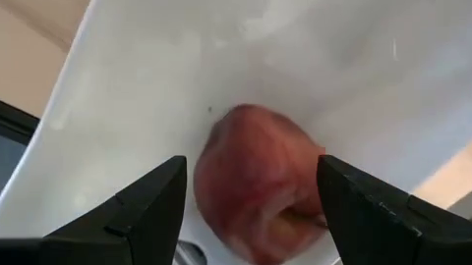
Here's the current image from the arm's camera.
Which way, right or left, is the correct direction to pan the camera to centre the white tray at pixel (374, 36)?
right
Which way should a virtual pan shift the view, left or right, so that the white tray at pixel (374, 36) drifts toward the centre?
right
